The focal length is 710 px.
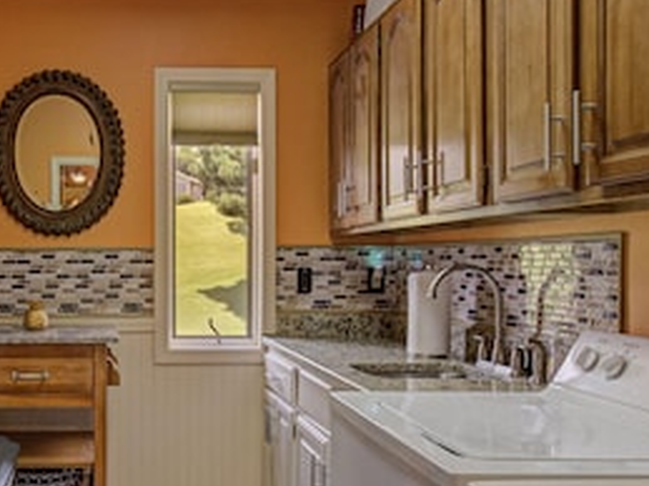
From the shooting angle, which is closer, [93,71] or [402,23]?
[402,23]

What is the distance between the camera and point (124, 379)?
316 centimetres

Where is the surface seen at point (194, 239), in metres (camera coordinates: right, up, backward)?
(-0.65, 0.02, -3.49)

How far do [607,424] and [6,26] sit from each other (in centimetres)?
287

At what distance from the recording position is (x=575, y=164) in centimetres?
168

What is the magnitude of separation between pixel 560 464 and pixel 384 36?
6.41 ft

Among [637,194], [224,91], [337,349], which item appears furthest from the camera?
[224,91]

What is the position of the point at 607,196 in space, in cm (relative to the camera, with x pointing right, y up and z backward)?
(53, 9, -163)

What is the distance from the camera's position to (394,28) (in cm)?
273

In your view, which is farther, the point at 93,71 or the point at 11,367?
the point at 93,71

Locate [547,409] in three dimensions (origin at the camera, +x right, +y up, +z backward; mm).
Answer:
(457, -368, -1706)

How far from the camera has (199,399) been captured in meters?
3.26

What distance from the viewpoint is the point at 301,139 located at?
352 cm

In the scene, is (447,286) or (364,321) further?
(364,321)

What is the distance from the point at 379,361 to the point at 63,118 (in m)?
1.80

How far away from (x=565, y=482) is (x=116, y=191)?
2.52m

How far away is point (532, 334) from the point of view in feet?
7.93

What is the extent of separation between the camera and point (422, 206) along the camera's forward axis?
2448mm

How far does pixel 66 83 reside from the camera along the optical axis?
317 cm

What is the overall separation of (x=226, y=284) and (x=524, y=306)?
150 cm

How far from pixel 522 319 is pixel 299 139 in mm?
1454

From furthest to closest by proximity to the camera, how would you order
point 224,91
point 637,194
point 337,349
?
point 224,91 → point 337,349 → point 637,194

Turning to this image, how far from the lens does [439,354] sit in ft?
9.29
